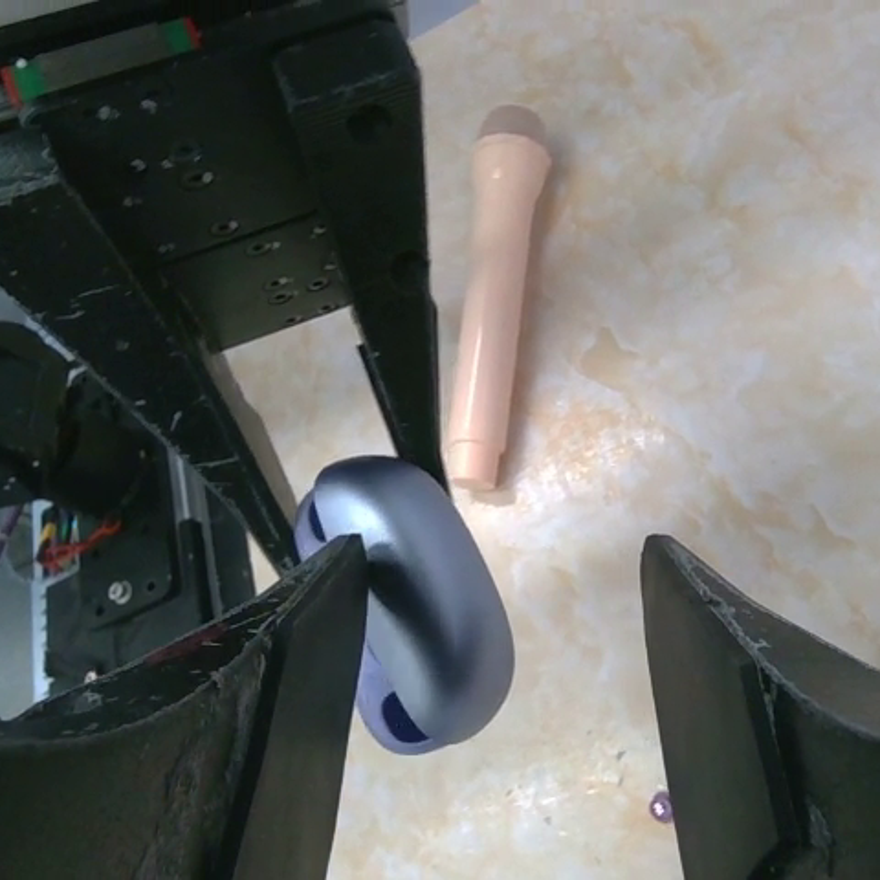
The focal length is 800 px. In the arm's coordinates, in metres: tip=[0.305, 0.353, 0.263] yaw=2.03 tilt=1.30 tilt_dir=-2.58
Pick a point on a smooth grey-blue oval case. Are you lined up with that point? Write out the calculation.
Smooth grey-blue oval case: at (439, 659)
Where the gripper would land, going straight down: (685, 695)
Offset right in the picture ≈ -0.016 m
Offset up in the picture ≈ -0.018 m (measured in the arm's xy plane; from this camera angle, the point appears above the landing spot)
Picture right, in the arm's axes = (cos(yaw), sin(yaw)) = (cos(2.03), sin(2.03)) = (-0.443, 0.896)
Picture up, in the arm's axes = (-sin(yaw), cos(yaw)) = (-0.896, -0.443)
Move = offset right * picture right + offset up * picture up = -0.016 * (-0.443, 0.896) + (-0.018) * (-0.896, -0.443) = (0.023, -0.006) m
Goal = tip + move = (0.305, 0.353) + (0.023, -0.006) = (0.328, 0.347) m
Distance to move = sqrt(0.023^2 + (-0.006)^2) = 0.024 m
Lined up (within 0.02 m)? 0.024 >= 0.02, so no
